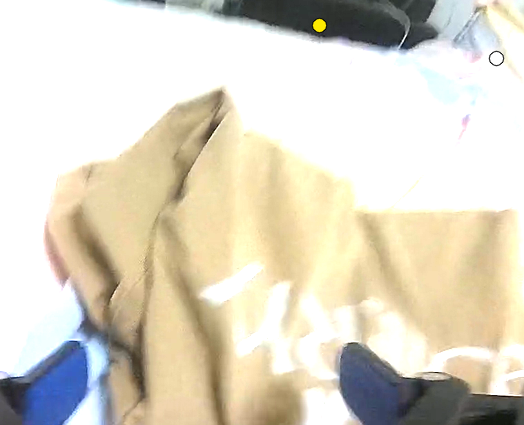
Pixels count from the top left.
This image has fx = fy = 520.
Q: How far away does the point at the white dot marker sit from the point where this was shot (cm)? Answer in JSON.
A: {"value_cm": 107.1}
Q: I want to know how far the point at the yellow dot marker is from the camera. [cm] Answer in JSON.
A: {"value_cm": 108.4}
